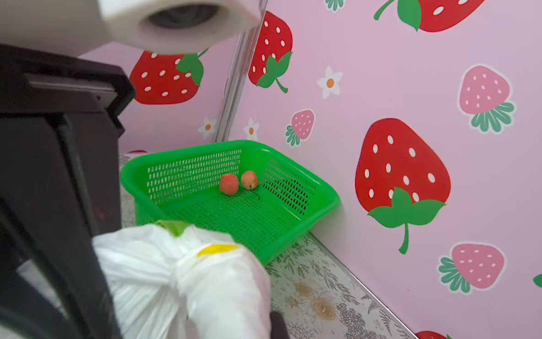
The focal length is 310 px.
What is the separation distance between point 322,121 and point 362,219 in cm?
21.0

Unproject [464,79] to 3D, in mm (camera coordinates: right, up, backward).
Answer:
(301, 132, -480)

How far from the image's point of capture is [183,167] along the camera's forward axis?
57.8cm

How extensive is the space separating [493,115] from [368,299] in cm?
34.2

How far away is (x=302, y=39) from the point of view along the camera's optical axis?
70.3 cm

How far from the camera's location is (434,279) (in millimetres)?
522

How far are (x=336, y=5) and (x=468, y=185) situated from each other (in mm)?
413

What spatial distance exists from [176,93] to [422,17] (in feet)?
1.83

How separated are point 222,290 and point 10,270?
0.257 feet

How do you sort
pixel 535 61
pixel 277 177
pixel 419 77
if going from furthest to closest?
pixel 277 177
pixel 419 77
pixel 535 61

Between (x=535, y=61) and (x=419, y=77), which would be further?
(x=419, y=77)

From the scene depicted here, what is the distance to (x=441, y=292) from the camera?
0.52 meters

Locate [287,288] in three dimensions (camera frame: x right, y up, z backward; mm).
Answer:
(26, -180, -508)

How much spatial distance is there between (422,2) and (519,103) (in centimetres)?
21.7

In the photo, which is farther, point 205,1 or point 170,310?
point 170,310

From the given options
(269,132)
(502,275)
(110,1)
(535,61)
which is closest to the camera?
(110,1)

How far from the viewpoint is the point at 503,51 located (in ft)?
1.45

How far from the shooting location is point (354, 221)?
62.5 cm

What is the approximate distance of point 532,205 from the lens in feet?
1.41

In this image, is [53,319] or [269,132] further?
[269,132]

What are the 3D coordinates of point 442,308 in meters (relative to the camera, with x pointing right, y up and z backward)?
(0.278, -0.210, -0.514)

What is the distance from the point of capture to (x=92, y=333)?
91 mm

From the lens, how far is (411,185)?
54.4cm
